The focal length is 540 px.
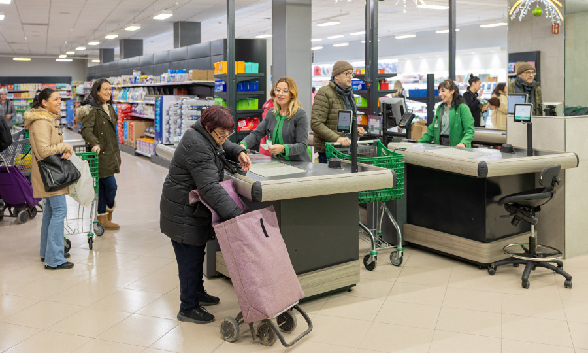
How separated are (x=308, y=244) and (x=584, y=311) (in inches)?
74.4

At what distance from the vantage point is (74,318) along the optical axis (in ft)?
11.8

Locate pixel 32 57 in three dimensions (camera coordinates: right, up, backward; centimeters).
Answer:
(-1400, 635, -2903)

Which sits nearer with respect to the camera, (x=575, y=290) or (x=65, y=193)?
(x=575, y=290)

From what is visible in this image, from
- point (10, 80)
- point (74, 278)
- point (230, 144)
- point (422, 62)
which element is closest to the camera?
point (230, 144)

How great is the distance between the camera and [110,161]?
19.0ft

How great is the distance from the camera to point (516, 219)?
433 centimetres

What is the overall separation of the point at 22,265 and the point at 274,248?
9.59ft

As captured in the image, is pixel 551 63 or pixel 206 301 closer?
pixel 206 301

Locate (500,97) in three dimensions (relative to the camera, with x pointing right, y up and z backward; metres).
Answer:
(3.05, 1.16, -8.01)

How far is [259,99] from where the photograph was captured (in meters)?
7.87

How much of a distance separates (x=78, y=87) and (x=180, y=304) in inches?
801

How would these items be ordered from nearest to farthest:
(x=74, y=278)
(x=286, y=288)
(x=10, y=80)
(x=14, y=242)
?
(x=286, y=288) < (x=74, y=278) < (x=14, y=242) < (x=10, y=80)

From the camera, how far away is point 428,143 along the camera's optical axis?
5664 mm

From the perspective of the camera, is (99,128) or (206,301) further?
(99,128)

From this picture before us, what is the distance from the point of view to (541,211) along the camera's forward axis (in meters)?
4.98

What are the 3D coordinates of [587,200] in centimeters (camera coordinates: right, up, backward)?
(266, -22, -491)

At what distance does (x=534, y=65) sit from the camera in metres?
5.05

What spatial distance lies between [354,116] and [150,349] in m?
2.05

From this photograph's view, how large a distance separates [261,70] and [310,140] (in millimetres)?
3016

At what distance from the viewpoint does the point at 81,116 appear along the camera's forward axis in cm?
566

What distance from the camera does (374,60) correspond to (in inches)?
275

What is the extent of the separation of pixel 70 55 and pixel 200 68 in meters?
20.6
